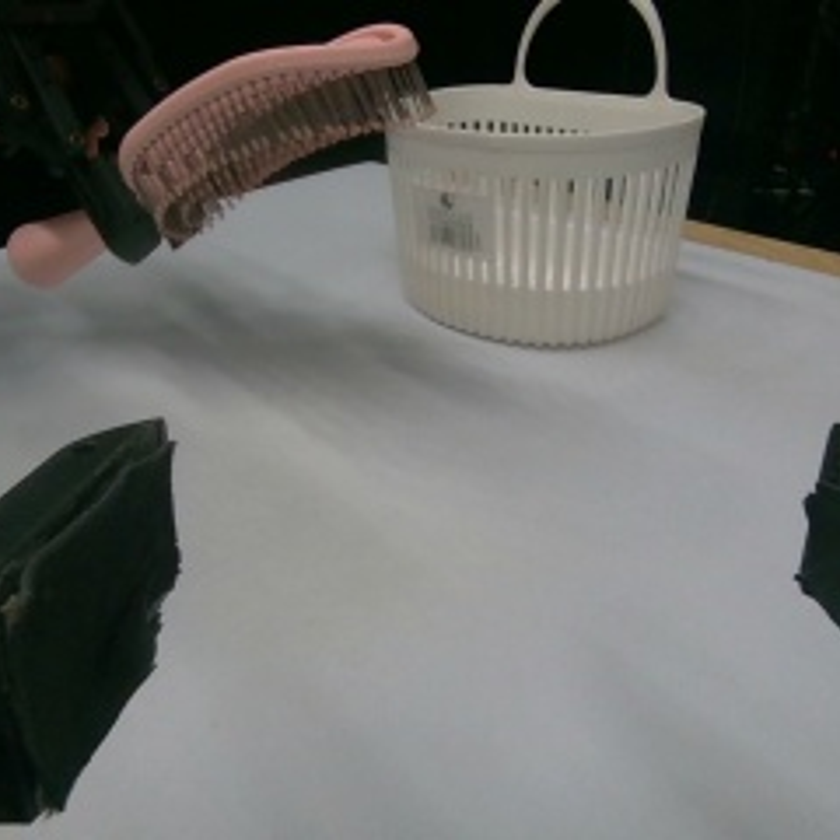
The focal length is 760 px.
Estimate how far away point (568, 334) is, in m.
0.36
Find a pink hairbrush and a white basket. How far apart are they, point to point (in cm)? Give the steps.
Pink hairbrush: pixel (285, 99), depth: about 24.1 cm
White basket: pixel (540, 173), depth: about 32.1 cm
Offset in the image plane: about 9.5 cm
Depth offset = 32.1 - 24.1 = 8.0 cm
Total distance = sqrt(offset in the image plane^2 + depth offset^2) = sqrt(9.5^2 + 8.0^2) = 12.4 cm
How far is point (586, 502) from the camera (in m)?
0.27
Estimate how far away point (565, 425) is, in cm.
31.3
